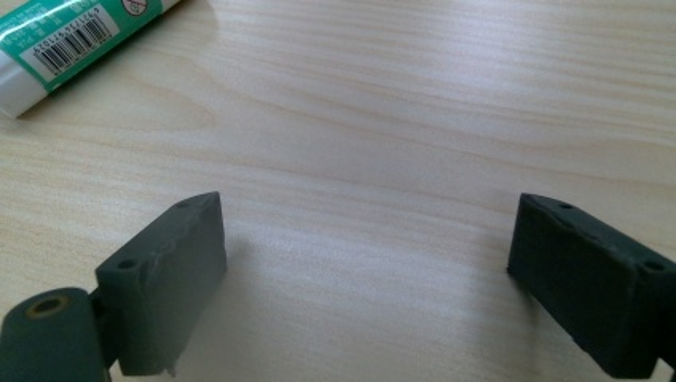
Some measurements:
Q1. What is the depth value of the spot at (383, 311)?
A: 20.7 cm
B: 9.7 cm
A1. B

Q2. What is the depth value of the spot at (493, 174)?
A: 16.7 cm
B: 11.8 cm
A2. B

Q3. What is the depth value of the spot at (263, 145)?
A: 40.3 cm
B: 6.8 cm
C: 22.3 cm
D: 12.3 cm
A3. D

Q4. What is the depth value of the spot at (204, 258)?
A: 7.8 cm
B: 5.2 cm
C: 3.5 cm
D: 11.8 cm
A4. A

